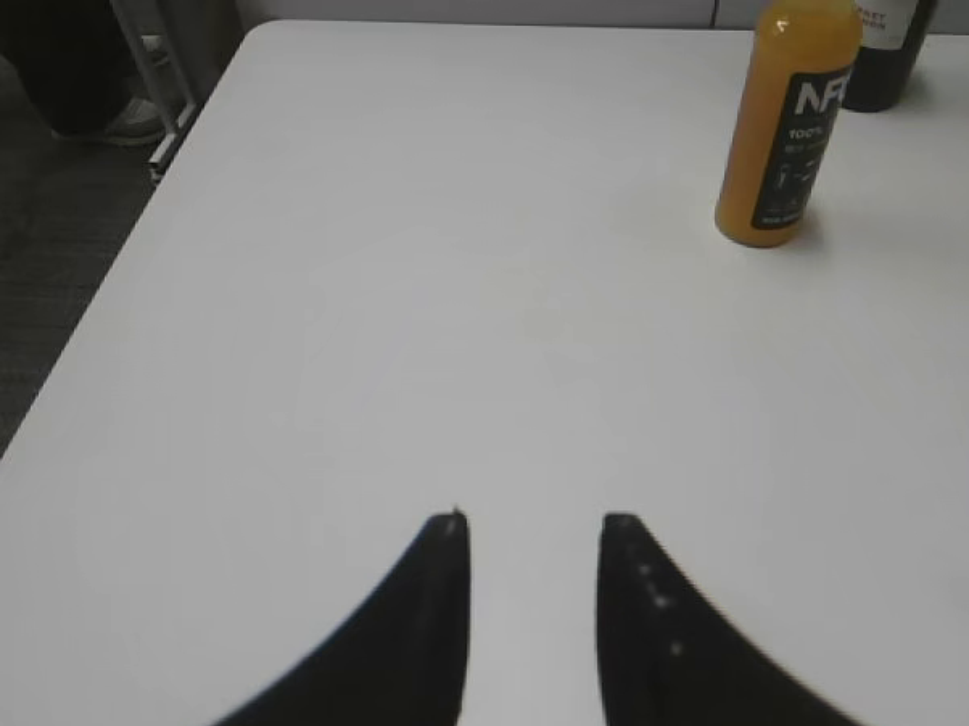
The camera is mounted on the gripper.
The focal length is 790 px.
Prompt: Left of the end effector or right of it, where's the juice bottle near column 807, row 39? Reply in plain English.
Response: Going by the photo, right.

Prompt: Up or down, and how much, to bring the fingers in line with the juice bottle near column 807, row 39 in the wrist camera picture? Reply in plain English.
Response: Should be 85mm up.

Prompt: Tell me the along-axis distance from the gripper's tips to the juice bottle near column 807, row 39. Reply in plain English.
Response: 339mm from the fingertips.

